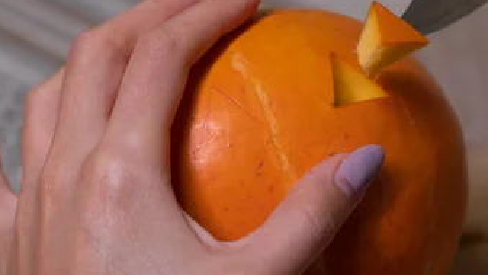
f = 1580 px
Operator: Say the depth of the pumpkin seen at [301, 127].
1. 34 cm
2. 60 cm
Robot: 2
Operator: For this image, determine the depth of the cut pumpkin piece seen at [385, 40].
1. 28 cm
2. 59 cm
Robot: 2
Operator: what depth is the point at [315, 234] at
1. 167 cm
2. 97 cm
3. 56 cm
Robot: 3
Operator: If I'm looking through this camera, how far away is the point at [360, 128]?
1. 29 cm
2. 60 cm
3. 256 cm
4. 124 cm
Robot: 2
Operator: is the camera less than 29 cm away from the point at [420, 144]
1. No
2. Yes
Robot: 1
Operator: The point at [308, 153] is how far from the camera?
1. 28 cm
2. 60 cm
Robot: 2
